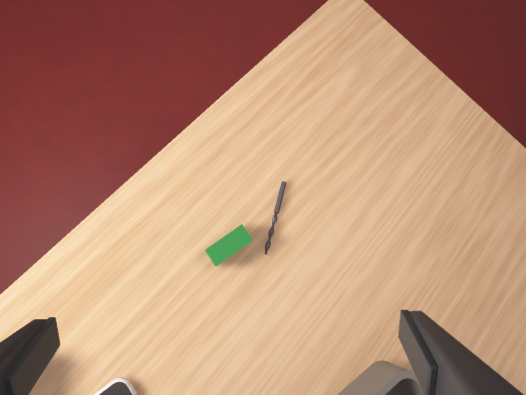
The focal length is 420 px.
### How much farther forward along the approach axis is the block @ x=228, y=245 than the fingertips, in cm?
In the gripper's forward direction, the gap from the tips to the block @ x=228, y=245 measures 24.1 cm.

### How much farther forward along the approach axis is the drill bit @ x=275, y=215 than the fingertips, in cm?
In the gripper's forward direction, the gap from the tips to the drill bit @ x=275, y=215 measures 27.8 cm.

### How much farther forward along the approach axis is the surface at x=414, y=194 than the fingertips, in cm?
In the gripper's forward direction, the gap from the tips to the surface at x=414, y=194 measures 31.9 cm.

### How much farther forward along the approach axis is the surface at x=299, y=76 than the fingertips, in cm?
In the gripper's forward direction, the gap from the tips to the surface at x=299, y=76 measures 36.8 cm.

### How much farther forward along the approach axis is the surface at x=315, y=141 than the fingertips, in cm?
In the gripper's forward direction, the gap from the tips to the surface at x=315, y=141 measures 33.1 cm.

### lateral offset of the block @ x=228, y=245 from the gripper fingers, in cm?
The sideways correction needed to align the end effector with the block @ x=228, y=245 is 2.1 cm to the left.

